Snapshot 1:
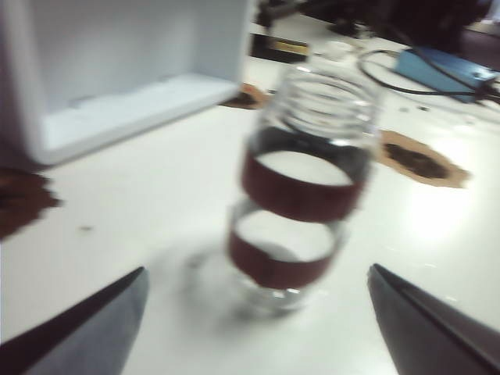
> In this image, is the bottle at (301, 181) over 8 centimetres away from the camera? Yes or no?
yes
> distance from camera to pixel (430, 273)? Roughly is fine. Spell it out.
twenty-six centimetres
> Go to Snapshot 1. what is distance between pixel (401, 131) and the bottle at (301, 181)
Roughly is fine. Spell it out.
thirty-two centimetres
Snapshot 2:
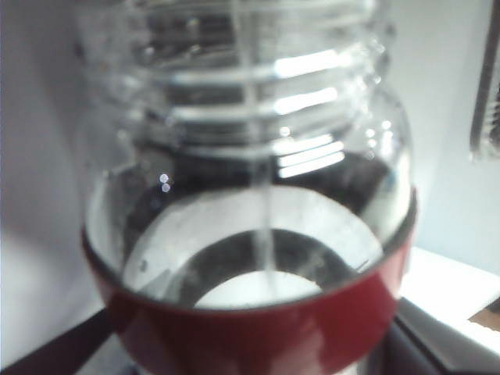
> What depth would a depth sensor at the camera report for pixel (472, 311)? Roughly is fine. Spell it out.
twenty-two centimetres
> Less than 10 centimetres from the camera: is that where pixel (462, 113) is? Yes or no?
no
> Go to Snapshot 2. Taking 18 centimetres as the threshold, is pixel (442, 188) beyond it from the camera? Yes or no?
yes
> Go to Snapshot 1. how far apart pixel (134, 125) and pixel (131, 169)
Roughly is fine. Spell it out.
five centimetres
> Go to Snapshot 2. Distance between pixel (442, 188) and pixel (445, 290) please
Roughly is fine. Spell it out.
seven centimetres
